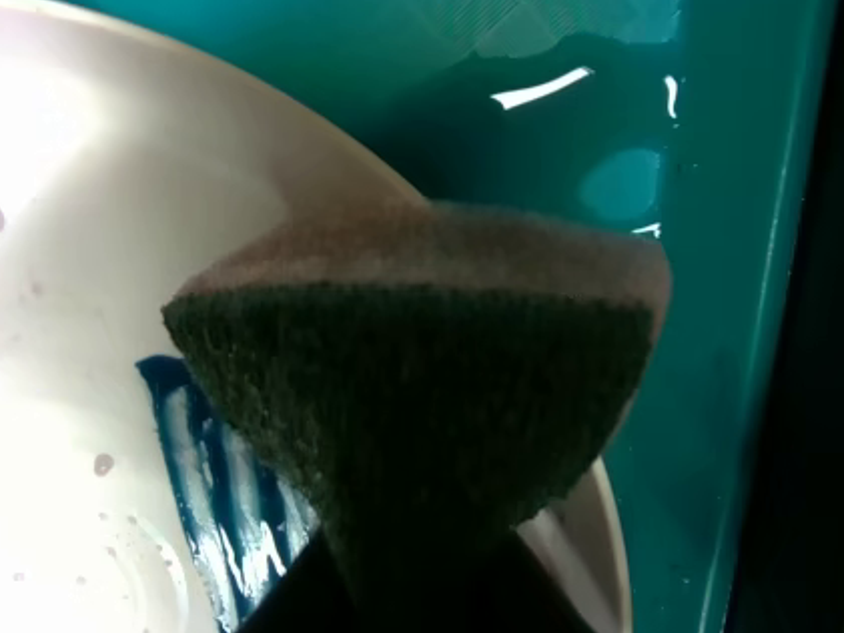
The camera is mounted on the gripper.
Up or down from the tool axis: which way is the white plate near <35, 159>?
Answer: up
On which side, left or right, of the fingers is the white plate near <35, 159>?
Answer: left
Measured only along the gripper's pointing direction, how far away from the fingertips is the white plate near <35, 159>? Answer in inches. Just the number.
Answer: 1.0
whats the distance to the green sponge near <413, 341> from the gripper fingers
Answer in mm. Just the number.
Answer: 41
